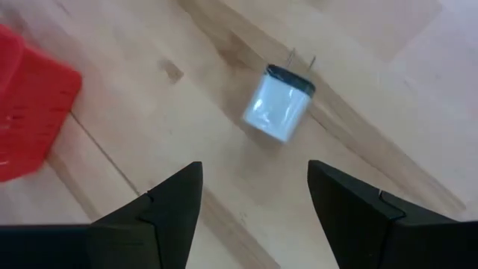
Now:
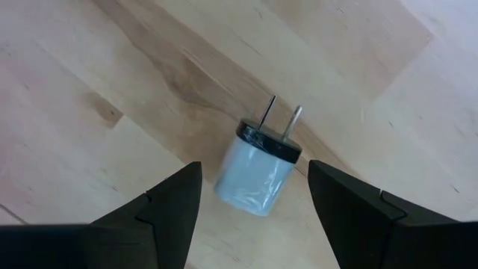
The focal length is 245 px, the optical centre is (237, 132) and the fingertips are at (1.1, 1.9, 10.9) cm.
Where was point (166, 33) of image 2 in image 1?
[220, 17]
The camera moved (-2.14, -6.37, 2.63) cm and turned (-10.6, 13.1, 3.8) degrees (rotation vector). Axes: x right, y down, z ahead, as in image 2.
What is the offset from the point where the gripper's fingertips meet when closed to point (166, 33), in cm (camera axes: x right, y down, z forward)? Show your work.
Match in image 1: (220, 17)
Lens distortion: small
Corrected for the turn = (220, 17) rotated by (10.6, -13.1, -3.8) degrees = (145, -49)
Parallax in y = -49 - 33 = -82 px
Pixels from centre = -49 - 132 = -181 px
Depth = (focal length * move down - pixels from centre * move ahead) / parallax = (245 * (-6.37) - (-181) * 2.63) / (-82) = (-1560.65 - (-476.03)) / (-82) = -1084.62 / (-82) = 13.2 cm
Right of the camera = (x - centre x) * depth / focal length = (166 - 237) * 13.2 / 245 = -3.8 cm
Down from the camera = (y - centre y) * depth / focal length = (33 - 132) * 13.2 / 245 = -5.3 cm
Offset = (right, down, depth) - fingertips = (-3.8, -5.3, 13.2) - (1.1, 1.9, 10.9) = (-4.9, -7.2, 2.3) cm
Between the fingers? no
